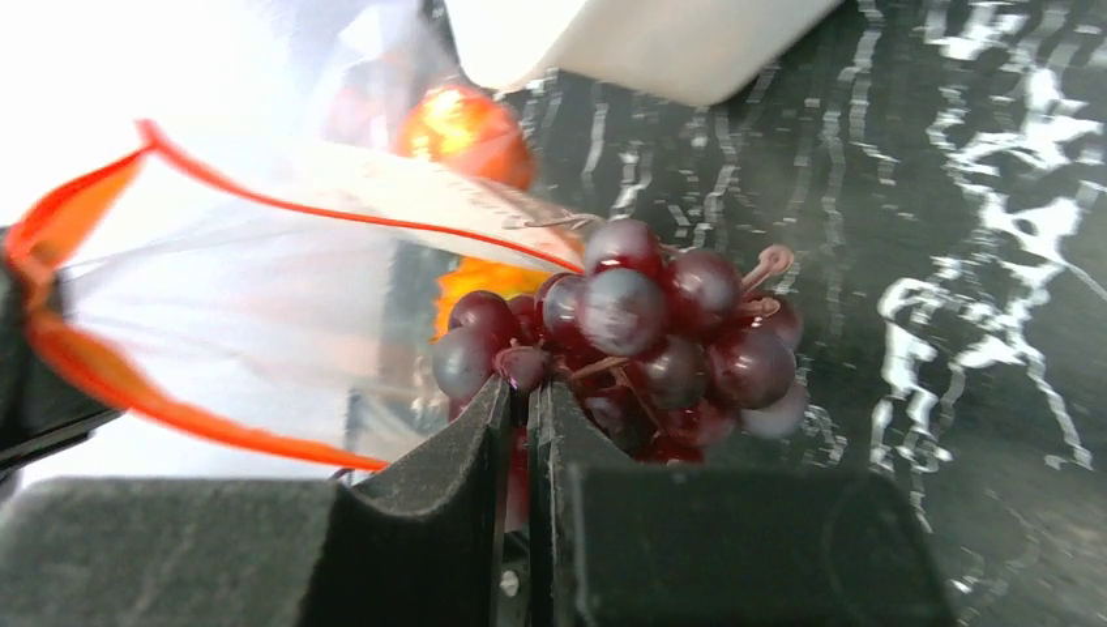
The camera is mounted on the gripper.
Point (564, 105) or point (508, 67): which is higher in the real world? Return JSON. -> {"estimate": "point (508, 67)"}
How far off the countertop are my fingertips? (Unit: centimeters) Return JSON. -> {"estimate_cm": 18.5}
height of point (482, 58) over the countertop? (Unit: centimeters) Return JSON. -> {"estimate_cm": 14.5}
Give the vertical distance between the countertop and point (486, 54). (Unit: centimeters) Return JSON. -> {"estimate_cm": 14.5}
